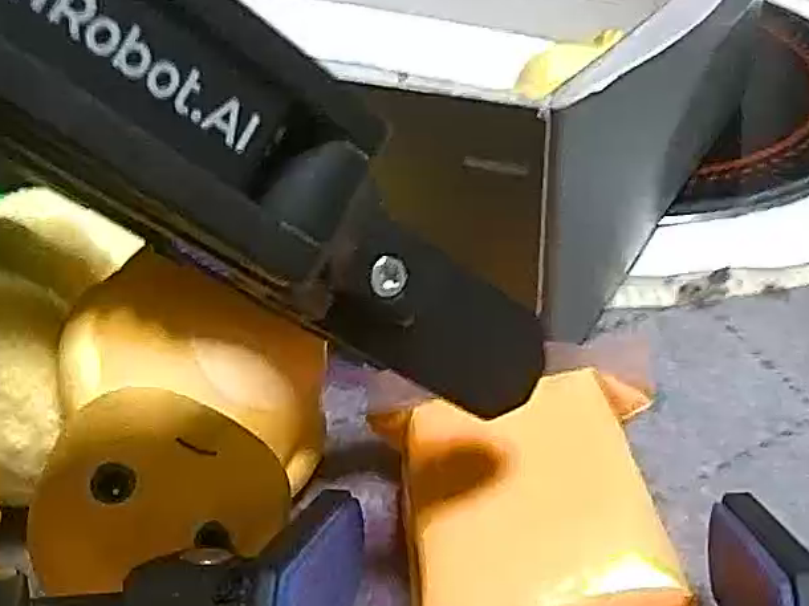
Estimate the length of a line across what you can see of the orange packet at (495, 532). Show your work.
Actual size ≈ 4.1 cm
Opposite edges: (409, 548), (652, 505)
Size in pixels = √((652 − 409)² + (548 − 505)²) = 247 px
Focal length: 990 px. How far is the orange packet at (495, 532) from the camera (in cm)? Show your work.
Depth = focal length × actual size / size in pixels = 990 × 4.1 / 247 = 16.4 cm
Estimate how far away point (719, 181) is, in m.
0.308
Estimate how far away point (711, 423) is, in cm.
21.3
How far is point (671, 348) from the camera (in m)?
0.235
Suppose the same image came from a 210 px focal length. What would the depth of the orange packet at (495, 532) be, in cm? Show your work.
Depth = focal length × actual size / size in pixels = 210 × 4.1 / 247 = 3.5 cm
